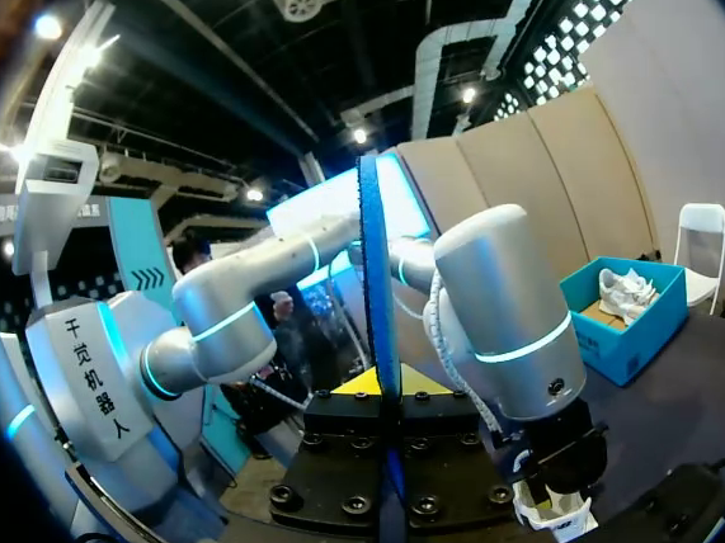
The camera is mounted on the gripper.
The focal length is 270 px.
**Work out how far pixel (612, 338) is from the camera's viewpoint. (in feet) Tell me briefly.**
I'd say 1.1 ft.

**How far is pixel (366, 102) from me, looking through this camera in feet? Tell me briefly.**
Its depth is about 15.0 ft.

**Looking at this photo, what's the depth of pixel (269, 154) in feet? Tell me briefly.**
I'd say 16.5 ft.

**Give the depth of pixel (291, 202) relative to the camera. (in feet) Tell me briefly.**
6.1 ft, roughly.

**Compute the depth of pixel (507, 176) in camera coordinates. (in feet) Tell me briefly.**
About 6.6 ft from the camera.

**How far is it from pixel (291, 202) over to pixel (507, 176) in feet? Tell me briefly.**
Looks like 6.0 ft.

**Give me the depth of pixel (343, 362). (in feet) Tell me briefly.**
Around 7.2 ft.

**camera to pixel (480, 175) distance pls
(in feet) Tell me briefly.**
The camera is 6.8 ft from pixel (480, 175).

